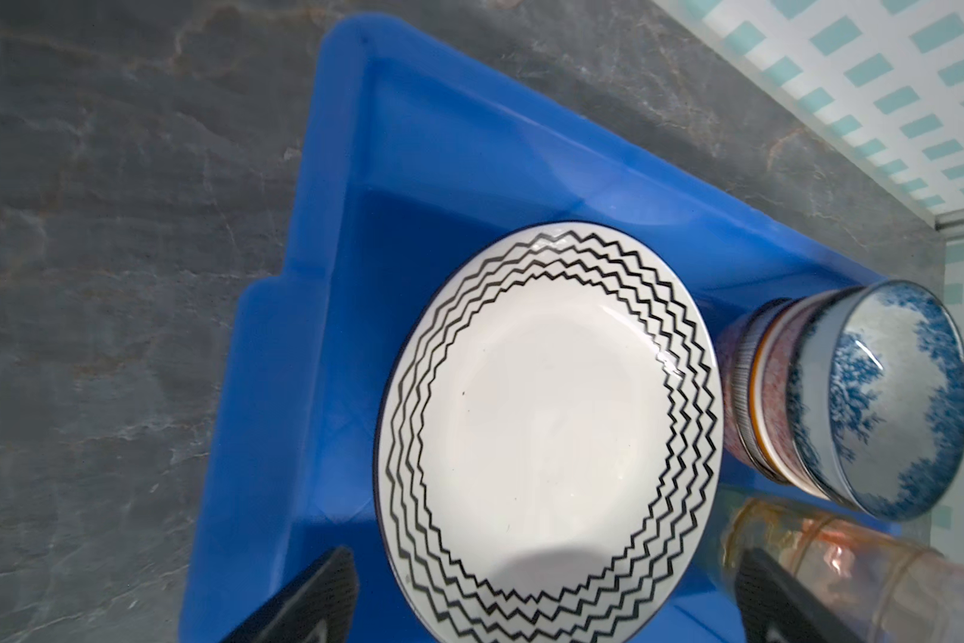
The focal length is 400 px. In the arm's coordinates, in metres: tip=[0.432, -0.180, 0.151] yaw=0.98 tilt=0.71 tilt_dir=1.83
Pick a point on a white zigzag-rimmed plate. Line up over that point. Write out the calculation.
White zigzag-rimmed plate: pixel (549, 457)
Spot straight below the gripper: (429, 474)
Error right in the image ≈ 0.070 m
Error up in the image ≈ -0.002 m
Image right, in the arm's axes = (cos(yaw), sin(yaw)) = (cos(0.98), sin(0.98)) = (0.557, 0.830)
Image up, in the arm's axes = (-sin(yaw), cos(yaw)) = (-0.830, 0.557)
Move = error right · image right + error up · image up = 0.070 · (0.557, 0.830) + (-0.002) · (-0.830, 0.557) = (0.041, 0.057) m
Target = tip + move = (0.432, -0.180) + (0.041, 0.057) = (0.473, -0.123) m
Length of the move = √(0.041² + 0.057²) = 0.070 m
Already lined up (within 0.02 m)? 0.070 ≥ 0.02, so no
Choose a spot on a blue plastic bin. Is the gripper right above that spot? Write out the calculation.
Blue plastic bin: pixel (441, 160)
Spot straight below the gripper: (429, 474)
Error right in the image ≈ -0.004 m
Error up in the image ≈ 0.121 m
Image right, in the arm's axes = (cos(yaw), sin(yaw)) = (cos(0.98), sin(0.98)) = (0.557, 0.830)
Image up, in the arm's axes = (-sin(yaw), cos(yaw)) = (-0.830, 0.557)
Move = error right · image right + error up · image up = -0.004 · (0.557, 0.830) + 0.121 · (-0.830, 0.557) = (-0.103, 0.064) m
Target = tip + move = (0.432, -0.180) + (-0.103, 0.064) = (0.329, -0.116) m
Length of the move = √((-0.103)² + 0.064²) = 0.121 m
Lined up (within 0.02 m)? 0.121 ≥ 0.02, so no
